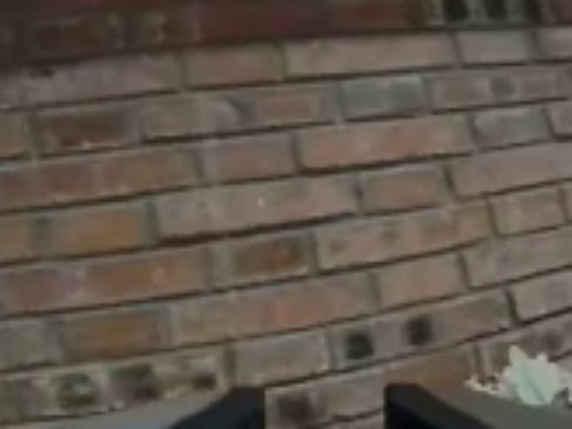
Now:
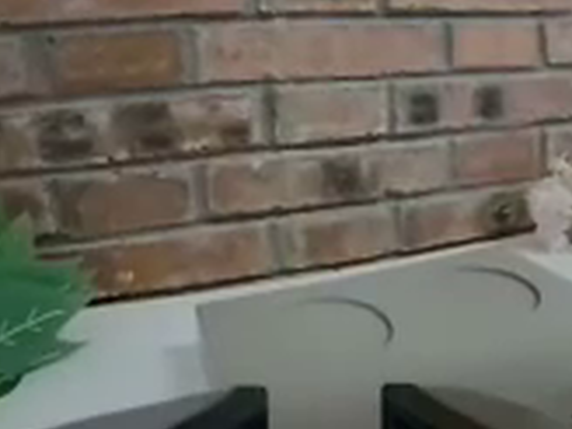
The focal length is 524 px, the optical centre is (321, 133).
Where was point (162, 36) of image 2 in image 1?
[143, 314]
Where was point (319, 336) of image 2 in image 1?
out of view
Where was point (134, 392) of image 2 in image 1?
out of view
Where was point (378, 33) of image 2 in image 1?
[312, 291]
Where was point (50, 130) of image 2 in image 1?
[65, 388]
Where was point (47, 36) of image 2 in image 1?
[59, 319]
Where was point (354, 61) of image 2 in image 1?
[294, 316]
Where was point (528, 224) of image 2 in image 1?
hidden
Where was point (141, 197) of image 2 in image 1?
out of view
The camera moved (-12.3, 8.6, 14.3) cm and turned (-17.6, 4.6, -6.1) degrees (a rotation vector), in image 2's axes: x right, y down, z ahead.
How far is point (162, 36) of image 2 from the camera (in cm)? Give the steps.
Same point in image 1: (143, 314)
Lens distortion: too large to triangulate
Depth ≈ 42.3 cm
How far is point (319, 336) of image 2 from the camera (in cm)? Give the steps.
Same point in image 1: out of view, so can't triangulate
Depth ≈ 29.1 cm
